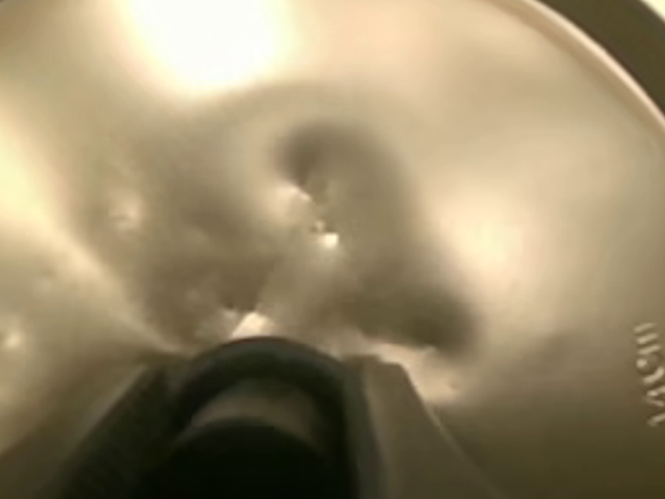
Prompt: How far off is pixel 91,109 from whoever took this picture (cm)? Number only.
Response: 16.2

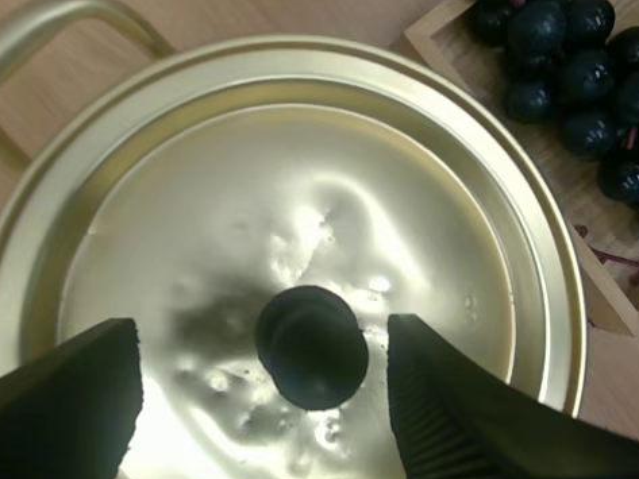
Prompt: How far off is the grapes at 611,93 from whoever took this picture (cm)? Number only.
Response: 19.4

